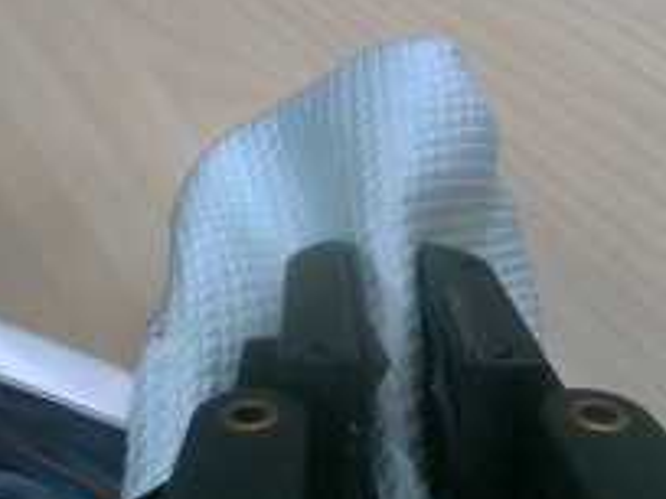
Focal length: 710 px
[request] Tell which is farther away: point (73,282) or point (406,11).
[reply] point (406,11)
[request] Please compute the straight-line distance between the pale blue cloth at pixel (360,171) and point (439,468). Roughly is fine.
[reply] approximately 40 mm
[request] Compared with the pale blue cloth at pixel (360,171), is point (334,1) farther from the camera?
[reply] yes
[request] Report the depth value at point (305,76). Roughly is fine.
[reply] approximately 254 mm
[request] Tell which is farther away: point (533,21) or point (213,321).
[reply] point (533,21)
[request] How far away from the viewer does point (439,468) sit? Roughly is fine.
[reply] approximately 80 mm
